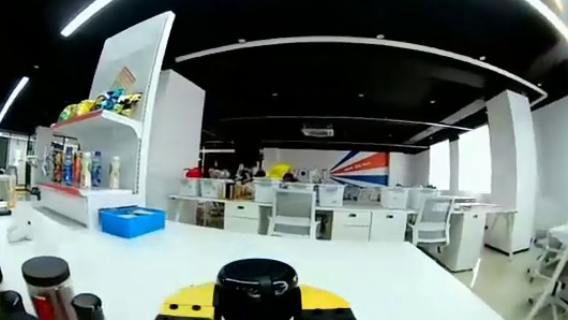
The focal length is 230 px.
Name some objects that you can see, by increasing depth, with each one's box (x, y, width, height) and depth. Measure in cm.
1. blue plastic tray: [100, 206, 66, 32]; 76.2 cm
2. colorful bottle: [80, 151, 11, 38]; 86.0 cm
3. colorful bottle: [62, 146, 11, 40]; 89.1 cm
4. white display shelf: [50, 110, 91, 29]; 91.3 cm
5. colorful bottle: [109, 156, 11, 33]; 103.4 cm
6. colorful bottle: [91, 151, 11, 37]; 111.1 cm
7. white office chair: [408, 197, 46, 49]; 184.4 cm
8. white drawer cabinet: [370, 209, 37, 33]; 199.9 cm
9. white storage bin: [380, 187, 28, 22]; 208.3 cm
10. white drawer cabinet: [331, 209, 40, 33]; 212.2 cm
11. white storage bin: [317, 184, 28, 23]; 220.5 cm
12. white office chair: [268, 189, 50, 49]; 231.5 cm
13. white storage bin: [253, 178, 26, 25]; 238.0 cm
14. white drawer cabinet: [225, 201, 34, 19]; 247.4 cm
15. white storage bin: [199, 178, 32, 21]; 265.9 cm
16. white storage bin: [179, 177, 21, 20]; 274.7 cm

